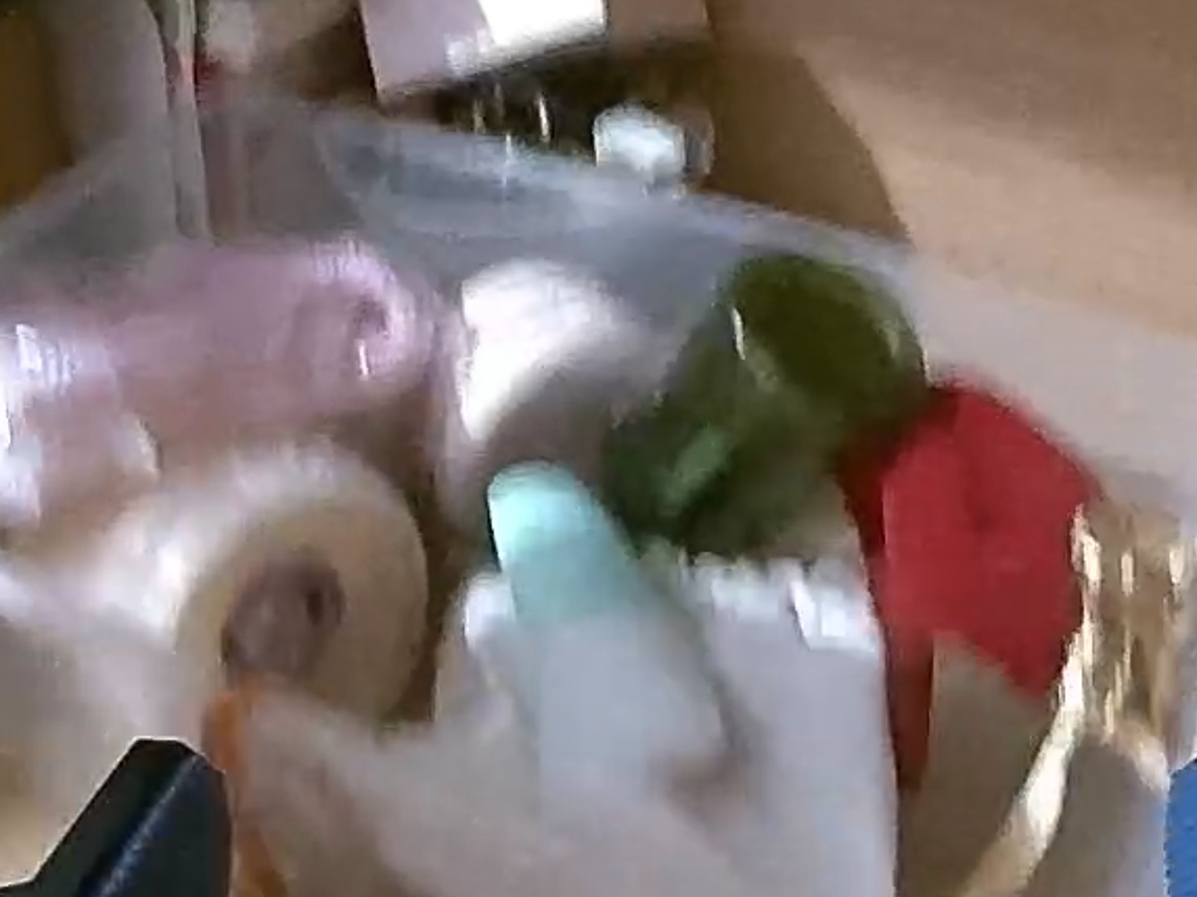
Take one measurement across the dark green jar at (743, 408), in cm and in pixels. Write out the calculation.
Actual size: about 3.6 cm
Edge pixels: (680, 360), (845, 486)
Size in the image = sqrt((845 - 680)^2 + (486 - 360)^2) = 208 px
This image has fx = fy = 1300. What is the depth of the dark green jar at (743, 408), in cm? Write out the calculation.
Distance = focal length * actual size / size in the image = 1300 * 3.6 / 208 = 22.5 cm
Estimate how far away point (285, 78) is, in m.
0.32
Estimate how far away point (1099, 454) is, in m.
0.27
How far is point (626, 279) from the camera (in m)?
0.29
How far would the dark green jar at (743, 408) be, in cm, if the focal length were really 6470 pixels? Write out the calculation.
Distance = focal length * actual size / size in the image = 6470 * 3.6 / 208 = 112.0 cm
